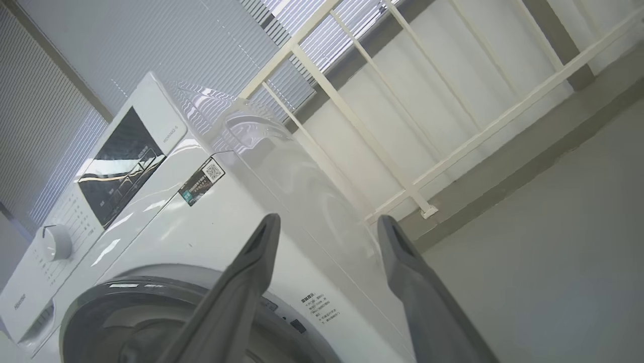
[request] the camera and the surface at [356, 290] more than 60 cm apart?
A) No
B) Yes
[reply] A
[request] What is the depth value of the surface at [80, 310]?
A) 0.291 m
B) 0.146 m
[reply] A
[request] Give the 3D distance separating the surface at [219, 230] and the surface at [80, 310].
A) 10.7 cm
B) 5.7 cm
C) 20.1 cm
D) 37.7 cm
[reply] C
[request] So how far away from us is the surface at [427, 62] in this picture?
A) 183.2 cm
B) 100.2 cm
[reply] B
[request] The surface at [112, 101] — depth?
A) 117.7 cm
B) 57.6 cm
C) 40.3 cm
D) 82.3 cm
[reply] A
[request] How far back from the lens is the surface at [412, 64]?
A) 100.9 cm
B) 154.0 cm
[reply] A
